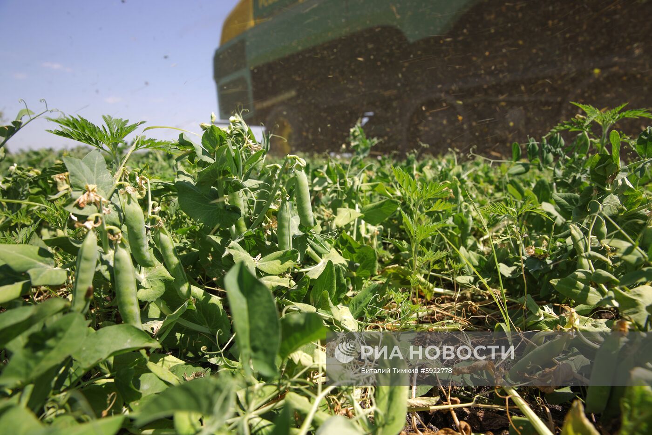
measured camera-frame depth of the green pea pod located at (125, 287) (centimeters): 33.8
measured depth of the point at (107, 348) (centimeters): 31.3
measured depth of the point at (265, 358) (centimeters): 29.6
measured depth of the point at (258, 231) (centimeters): 47.1
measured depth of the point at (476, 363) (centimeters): 44.4
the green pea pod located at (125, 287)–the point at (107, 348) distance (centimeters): 4.5
